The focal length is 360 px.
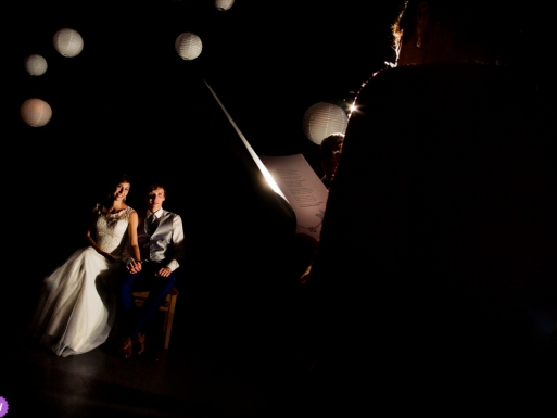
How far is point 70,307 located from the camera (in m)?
3.03

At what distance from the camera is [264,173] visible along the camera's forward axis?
1.95 ft

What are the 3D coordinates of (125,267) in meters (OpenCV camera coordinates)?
(-1.38, 0.53, 3.37)

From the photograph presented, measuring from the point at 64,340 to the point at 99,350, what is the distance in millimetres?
290

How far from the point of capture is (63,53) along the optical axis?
4.11 m

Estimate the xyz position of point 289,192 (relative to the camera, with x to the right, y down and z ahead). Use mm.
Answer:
(32, -43, 929)

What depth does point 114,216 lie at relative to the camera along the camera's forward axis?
353cm

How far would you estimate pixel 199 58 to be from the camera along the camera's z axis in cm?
489

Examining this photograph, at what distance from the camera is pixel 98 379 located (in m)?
2.50

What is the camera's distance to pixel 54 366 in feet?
8.52

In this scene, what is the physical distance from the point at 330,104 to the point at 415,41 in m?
2.86

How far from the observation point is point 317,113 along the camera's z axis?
3399 millimetres

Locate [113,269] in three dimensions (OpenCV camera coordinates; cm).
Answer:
(-151, 56, 344)

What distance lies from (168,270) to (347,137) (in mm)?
3118

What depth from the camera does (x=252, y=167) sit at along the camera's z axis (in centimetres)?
57
